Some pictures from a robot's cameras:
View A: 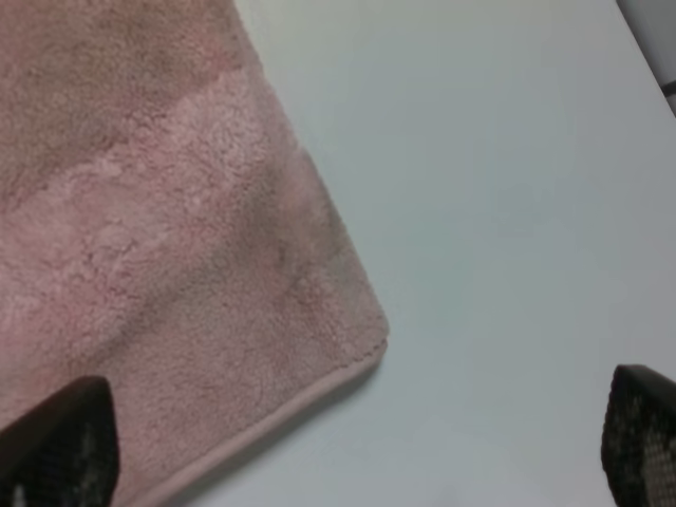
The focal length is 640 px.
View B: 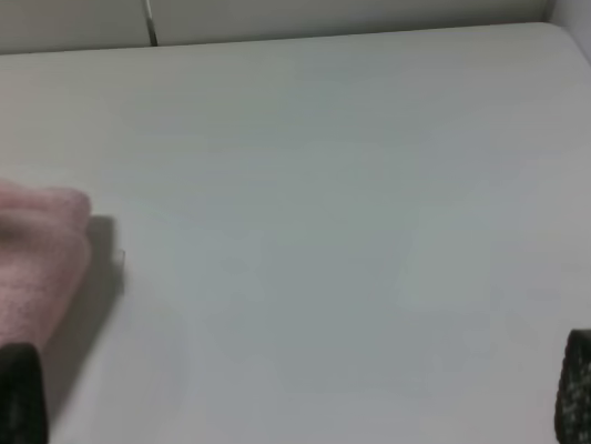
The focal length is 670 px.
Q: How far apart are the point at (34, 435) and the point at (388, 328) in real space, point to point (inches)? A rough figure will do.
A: 13 inches.
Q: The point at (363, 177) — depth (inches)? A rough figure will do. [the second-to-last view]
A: 11 inches.
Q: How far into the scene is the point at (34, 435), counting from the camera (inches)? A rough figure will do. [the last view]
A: 5 inches.
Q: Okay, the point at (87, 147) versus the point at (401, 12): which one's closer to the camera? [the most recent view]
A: The point at (87, 147).
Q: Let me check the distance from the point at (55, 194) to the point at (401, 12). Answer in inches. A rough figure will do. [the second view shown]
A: 17 inches.
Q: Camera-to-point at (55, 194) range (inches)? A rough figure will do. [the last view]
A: 19 inches.
